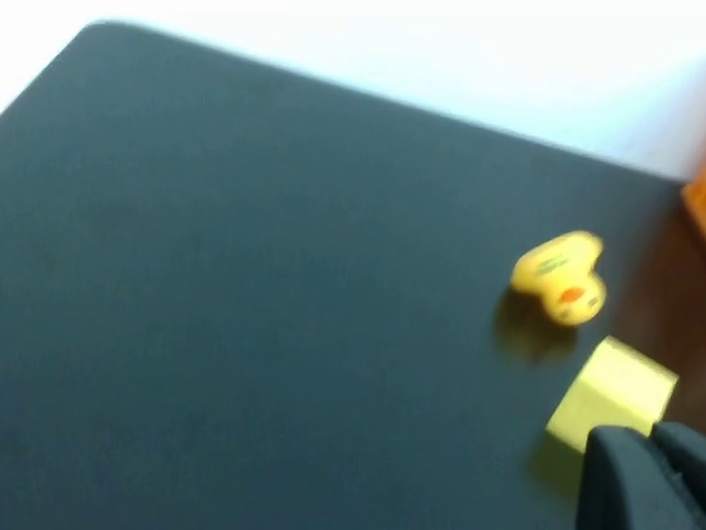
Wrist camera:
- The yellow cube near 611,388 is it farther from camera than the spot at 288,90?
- No
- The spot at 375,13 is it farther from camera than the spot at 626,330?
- Yes
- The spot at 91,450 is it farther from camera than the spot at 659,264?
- No
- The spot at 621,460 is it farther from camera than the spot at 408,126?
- No
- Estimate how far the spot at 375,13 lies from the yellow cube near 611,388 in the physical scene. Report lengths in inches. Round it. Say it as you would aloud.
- Fourteen inches
